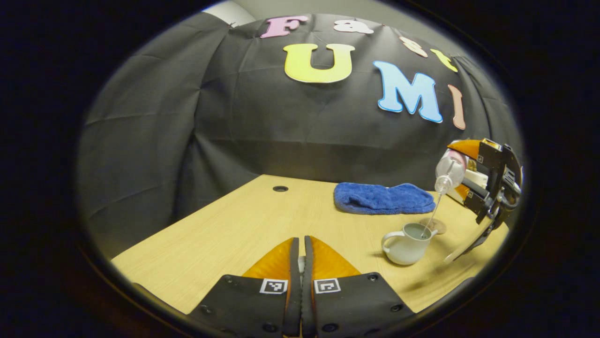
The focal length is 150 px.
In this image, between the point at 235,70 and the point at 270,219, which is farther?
the point at 235,70

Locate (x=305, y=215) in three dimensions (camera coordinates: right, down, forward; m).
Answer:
(0.015, 0.131, 0.382)

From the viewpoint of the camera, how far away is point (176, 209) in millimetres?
620

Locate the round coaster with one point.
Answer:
(434, 226)

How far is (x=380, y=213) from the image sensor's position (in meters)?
0.384

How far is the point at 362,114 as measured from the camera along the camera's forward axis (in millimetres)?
538

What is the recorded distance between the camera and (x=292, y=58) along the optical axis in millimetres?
514

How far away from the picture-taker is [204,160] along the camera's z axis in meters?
0.692

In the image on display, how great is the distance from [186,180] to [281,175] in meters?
0.564

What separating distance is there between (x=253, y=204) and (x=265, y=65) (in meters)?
0.713

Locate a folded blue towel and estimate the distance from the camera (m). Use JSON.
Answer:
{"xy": [384, 198], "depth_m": 0.438}

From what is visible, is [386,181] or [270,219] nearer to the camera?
[270,219]

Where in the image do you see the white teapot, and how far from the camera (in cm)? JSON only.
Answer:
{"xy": [405, 246], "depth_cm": 16.3}

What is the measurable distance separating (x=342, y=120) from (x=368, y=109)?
129mm

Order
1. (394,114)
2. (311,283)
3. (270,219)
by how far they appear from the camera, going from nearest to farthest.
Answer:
(311,283)
(270,219)
(394,114)

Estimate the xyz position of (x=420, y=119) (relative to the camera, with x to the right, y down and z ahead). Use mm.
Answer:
(545, -275, 477)

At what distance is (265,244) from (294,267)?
0.207 metres

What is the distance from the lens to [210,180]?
2.373ft

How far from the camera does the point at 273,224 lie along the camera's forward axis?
33.1cm

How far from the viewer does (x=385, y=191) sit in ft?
1.574

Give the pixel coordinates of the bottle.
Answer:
[451, 171]
